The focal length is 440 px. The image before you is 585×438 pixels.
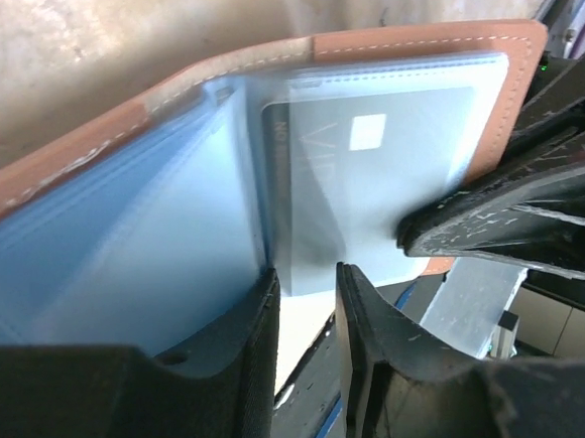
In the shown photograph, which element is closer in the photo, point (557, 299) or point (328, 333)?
point (328, 333)

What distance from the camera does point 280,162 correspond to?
0.358 feet

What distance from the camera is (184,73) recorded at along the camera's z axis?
0.094 metres

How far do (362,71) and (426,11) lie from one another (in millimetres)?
115

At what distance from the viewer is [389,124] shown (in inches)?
4.27

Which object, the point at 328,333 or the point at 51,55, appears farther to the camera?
the point at 328,333

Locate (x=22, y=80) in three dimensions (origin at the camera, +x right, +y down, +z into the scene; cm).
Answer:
(-4.9, -2.5, 8.1)

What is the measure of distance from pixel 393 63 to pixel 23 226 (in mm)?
81

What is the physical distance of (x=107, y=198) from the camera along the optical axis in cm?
8.4

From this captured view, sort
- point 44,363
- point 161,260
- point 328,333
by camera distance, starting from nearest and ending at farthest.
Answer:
point 44,363 < point 161,260 < point 328,333

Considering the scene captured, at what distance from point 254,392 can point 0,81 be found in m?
0.073

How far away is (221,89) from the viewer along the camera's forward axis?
0.094 meters

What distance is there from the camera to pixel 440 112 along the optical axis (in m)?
0.109

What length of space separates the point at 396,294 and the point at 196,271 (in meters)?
0.191

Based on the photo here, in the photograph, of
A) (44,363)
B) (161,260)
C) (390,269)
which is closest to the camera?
(44,363)

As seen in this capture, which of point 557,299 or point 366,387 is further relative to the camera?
point 557,299

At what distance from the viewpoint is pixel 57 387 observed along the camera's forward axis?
0.033 meters

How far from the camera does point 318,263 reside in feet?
0.466

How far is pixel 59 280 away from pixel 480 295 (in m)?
0.495

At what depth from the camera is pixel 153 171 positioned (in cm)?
8.8

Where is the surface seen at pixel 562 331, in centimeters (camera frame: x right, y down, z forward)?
(264.1, 110.7, 410.8)

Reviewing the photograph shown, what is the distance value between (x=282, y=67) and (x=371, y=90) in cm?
2.1

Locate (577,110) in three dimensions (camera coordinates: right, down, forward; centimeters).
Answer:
(8.9, -3.4, 13.1)
